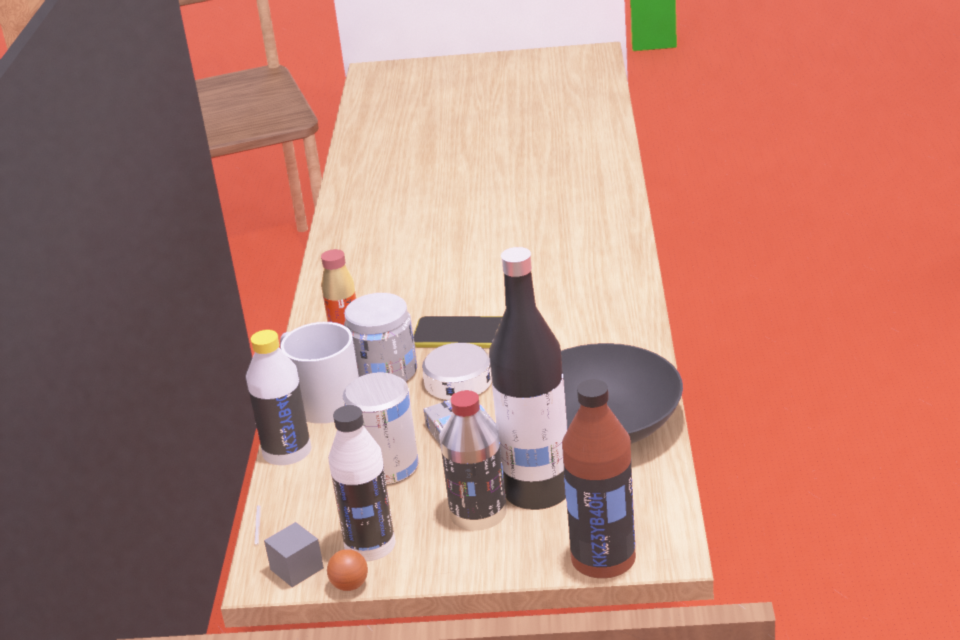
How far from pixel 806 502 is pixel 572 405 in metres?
1.151

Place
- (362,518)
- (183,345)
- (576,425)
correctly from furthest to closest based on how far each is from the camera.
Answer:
(183,345), (362,518), (576,425)

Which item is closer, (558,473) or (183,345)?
(558,473)

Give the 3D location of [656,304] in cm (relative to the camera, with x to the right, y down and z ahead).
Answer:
(23.4, -2.1, 197.3)

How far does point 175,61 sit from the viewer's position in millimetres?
2707

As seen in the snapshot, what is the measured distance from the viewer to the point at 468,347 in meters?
1.862

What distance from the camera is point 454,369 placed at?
1.823 m

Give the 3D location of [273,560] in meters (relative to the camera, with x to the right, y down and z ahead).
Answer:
(-0.218, 0.254, 1.572)

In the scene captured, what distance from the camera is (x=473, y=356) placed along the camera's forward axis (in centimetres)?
184.3

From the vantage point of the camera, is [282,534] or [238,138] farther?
[238,138]

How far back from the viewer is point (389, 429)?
165.5 cm

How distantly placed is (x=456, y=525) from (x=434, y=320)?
41.7cm

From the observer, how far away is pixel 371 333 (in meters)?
1.817

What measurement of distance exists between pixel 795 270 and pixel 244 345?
1.310m

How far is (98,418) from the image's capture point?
213.3cm

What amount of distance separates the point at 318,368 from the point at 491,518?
303 mm

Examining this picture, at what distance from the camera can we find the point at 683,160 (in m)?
4.054
